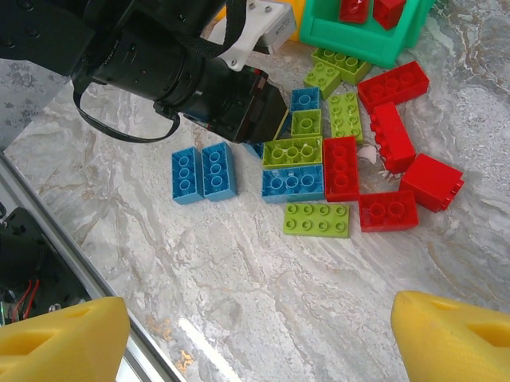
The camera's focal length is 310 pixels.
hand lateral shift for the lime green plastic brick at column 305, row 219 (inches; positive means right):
1.9
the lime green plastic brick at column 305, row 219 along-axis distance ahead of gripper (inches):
7.9
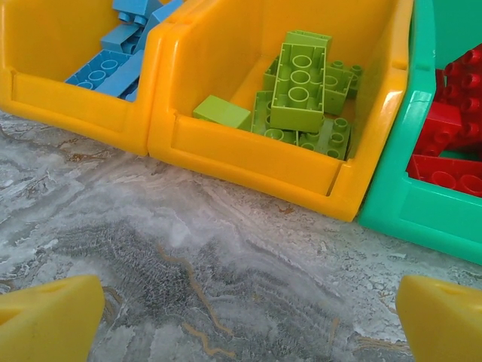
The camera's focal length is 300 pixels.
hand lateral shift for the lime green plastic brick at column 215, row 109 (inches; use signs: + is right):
-0.8
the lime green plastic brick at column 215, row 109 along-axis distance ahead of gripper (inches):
4.6
